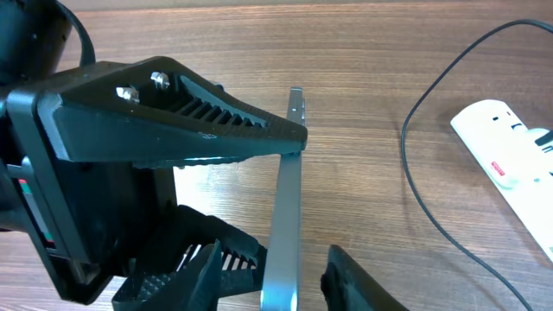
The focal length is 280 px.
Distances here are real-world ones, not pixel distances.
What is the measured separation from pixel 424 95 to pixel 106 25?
57.0cm

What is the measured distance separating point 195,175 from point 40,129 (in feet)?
1.021

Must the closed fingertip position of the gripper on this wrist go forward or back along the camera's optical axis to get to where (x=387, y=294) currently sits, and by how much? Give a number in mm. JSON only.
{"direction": "back", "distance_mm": 34}

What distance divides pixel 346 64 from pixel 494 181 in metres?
0.250

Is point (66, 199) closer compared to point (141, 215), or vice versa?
point (66, 199)

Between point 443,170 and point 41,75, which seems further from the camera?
point 443,170

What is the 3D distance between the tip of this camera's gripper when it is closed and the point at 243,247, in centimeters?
6.1

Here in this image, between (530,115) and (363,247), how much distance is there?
11.22 inches

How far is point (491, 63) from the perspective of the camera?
399 mm

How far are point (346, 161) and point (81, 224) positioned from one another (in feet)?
1.043

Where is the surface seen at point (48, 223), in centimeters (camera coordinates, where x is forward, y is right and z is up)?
(10.5, -8.5, -2.6)

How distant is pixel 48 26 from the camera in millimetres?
159

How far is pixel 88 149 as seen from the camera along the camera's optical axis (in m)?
0.088

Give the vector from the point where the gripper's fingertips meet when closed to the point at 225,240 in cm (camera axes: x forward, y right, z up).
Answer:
(6.1, -2.7, -1.3)

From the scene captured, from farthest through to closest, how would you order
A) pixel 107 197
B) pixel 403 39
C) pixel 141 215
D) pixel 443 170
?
pixel 403 39 > pixel 443 170 > pixel 141 215 > pixel 107 197

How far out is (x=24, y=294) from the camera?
0.363m

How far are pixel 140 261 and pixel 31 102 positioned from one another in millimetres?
92

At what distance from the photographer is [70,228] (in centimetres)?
10.4

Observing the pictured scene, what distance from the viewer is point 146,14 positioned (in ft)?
1.719

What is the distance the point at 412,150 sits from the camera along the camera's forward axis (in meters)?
0.368

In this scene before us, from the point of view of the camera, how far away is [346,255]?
83 mm

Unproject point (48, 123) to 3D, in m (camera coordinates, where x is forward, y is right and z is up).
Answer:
(0.083, -0.068, 0.009)

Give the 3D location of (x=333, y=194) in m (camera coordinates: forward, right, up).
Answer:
(0.360, 0.076, -0.051)

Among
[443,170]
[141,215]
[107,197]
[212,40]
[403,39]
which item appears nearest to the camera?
[107,197]

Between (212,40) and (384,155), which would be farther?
(212,40)

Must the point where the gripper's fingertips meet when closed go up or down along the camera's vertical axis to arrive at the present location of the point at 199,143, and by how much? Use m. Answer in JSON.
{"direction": "up", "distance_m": 0.039}

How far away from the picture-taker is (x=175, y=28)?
50.1cm
